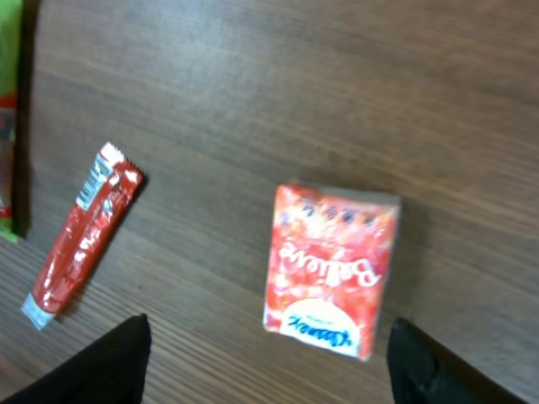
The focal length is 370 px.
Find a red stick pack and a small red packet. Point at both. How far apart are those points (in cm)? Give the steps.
Red stick pack: pixel (81, 242), depth: about 23.3 cm
Small red packet: pixel (334, 269), depth: about 14.9 cm
Difference in the image plane: about 14.7 cm
Depth difference = 23.3 - 14.9 = 8.4 cm
Distance = sqrt(difference in the image plane^2 + depth difference^2) = sqrt(14.7^2 + 8.4^2) = 16.9 cm
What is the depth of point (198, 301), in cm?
22.1
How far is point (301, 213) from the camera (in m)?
0.149
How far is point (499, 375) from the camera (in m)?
0.171
